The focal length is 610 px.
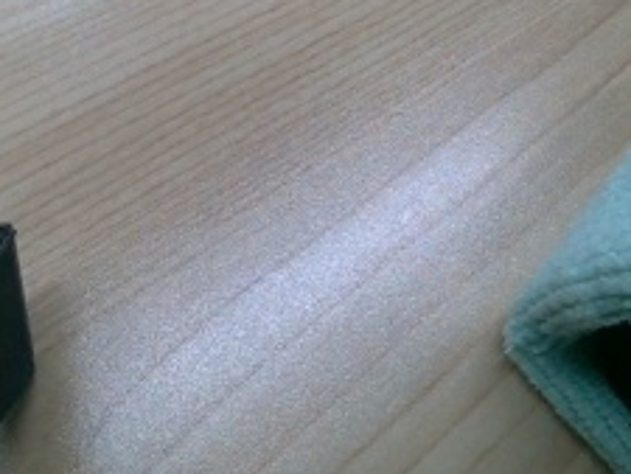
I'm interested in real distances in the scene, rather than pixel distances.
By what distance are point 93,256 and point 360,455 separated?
55 millimetres

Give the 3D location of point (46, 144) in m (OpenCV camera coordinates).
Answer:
(-0.050, -0.017, 0.110)

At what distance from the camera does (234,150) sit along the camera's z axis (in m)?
0.113

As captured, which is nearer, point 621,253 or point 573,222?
point 621,253

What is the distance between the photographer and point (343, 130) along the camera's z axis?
117 millimetres

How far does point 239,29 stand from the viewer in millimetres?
126

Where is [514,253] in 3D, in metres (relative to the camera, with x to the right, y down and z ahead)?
(0.034, 0.003, 0.109)

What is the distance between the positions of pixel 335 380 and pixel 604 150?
0.227ft

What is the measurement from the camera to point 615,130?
12.2 cm

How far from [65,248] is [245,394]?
0.040 metres

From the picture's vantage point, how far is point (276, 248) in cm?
10.5

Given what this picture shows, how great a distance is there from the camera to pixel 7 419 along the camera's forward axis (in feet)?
0.291

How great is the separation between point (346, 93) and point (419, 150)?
18 mm

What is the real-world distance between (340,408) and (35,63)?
88 millimetres

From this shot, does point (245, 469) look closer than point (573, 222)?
Yes

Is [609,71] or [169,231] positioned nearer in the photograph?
[169,231]

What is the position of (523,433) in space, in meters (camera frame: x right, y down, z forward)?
(0.032, 0.030, 0.095)

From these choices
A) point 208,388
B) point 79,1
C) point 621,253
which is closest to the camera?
point 621,253

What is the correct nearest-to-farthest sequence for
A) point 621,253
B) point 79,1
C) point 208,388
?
point 621,253, point 208,388, point 79,1

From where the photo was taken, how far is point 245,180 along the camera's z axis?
0.362ft

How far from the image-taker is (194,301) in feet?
0.327

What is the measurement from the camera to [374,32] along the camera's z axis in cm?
12.8
